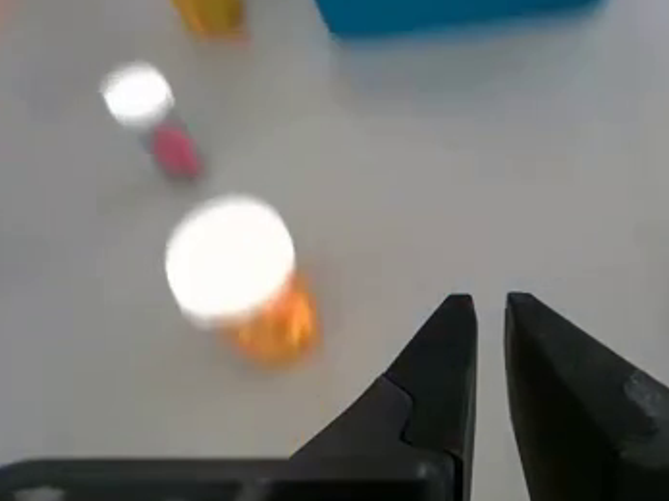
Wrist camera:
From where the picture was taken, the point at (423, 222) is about 29.7 centimeters away.
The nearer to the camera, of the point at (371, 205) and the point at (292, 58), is the point at (371, 205).
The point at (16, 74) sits 40.6 centimeters from the camera.
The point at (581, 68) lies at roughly 32.3 centimeters from the camera.
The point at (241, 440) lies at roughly 26.7 centimeters from the camera.
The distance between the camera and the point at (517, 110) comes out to 31.8 centimeters.
